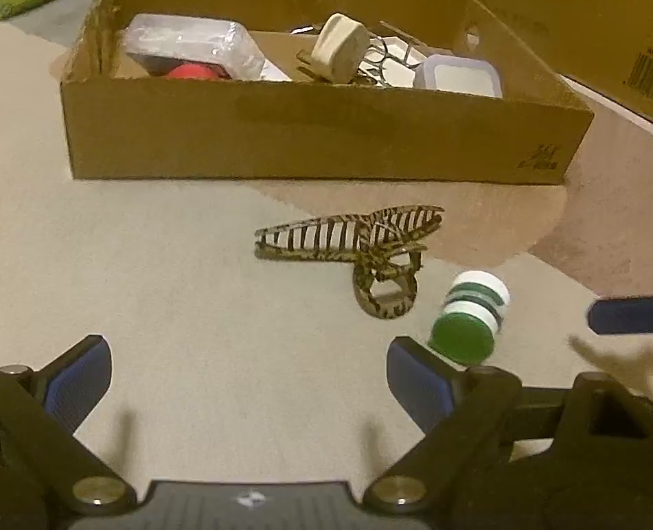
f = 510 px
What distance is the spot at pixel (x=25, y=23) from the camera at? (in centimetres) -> 37.6
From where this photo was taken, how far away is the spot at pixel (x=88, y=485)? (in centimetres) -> 5.9
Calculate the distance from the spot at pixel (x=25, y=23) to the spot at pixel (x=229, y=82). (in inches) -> 11.9
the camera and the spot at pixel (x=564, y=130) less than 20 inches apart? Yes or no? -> yes
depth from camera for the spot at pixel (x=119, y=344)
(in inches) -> 7.9
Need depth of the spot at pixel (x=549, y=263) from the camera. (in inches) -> 11.6
